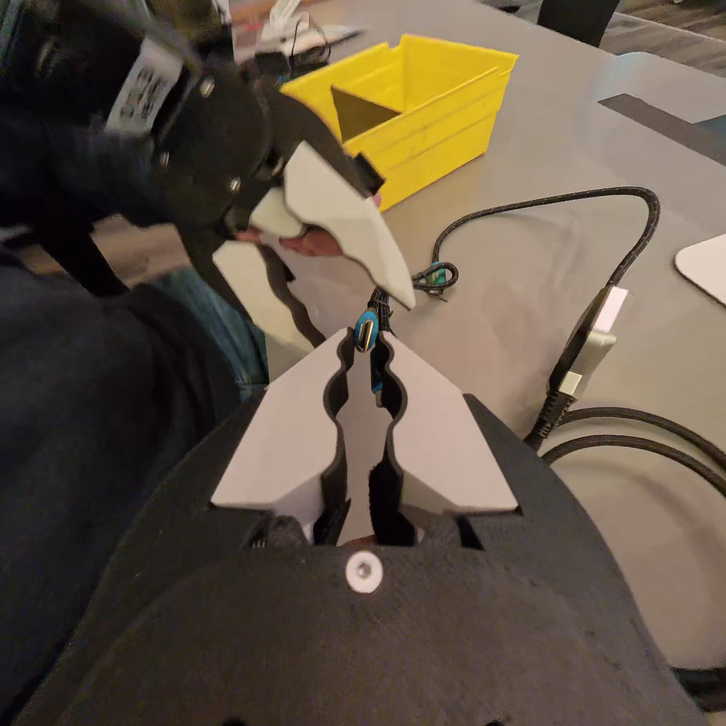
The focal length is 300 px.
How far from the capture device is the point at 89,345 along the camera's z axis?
20.5cm

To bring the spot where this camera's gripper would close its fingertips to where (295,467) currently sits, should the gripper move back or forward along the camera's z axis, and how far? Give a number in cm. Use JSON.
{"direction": "back", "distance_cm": 8.1}

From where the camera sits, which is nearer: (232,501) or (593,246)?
(232,501)

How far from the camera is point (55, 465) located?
0.159 meters

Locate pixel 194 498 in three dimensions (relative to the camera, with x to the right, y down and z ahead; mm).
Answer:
(-36, 29, 64)

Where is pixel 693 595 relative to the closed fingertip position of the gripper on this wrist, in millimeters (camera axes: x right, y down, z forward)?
(188, 147, 21)

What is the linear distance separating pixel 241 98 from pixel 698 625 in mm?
359

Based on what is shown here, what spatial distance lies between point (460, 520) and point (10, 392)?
0.218 meters

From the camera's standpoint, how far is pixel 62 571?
15.1cm

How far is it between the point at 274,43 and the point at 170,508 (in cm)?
144.4

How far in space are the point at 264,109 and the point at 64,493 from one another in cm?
21.7

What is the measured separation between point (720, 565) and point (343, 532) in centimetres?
22.6

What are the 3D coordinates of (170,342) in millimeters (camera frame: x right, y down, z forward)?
(-193, -21, 305)

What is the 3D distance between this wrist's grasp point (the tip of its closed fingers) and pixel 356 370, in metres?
0.135

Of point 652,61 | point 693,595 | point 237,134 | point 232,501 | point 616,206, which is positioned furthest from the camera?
point 652,61

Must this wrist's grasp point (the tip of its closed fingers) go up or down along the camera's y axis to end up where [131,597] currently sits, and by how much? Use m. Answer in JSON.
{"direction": "down", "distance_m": 0.053}

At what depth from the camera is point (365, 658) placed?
0.041 m

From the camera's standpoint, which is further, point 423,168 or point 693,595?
point 423,168

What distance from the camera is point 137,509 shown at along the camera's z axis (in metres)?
0.192

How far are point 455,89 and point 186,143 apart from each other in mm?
333

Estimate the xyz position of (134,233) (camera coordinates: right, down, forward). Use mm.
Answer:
(-1355, -771, 1808)

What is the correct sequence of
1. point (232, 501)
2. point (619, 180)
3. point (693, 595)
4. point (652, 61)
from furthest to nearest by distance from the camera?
1. point (652, 61)
2. point (619, 180)
3. point (693, 595)
4. point (232, 501)

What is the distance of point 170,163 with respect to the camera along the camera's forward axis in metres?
0.157

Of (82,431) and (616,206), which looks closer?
(82,431)

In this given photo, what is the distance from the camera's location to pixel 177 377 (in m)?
0.272

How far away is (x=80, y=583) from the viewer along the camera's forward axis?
0.157m

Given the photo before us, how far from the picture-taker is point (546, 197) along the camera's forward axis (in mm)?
377
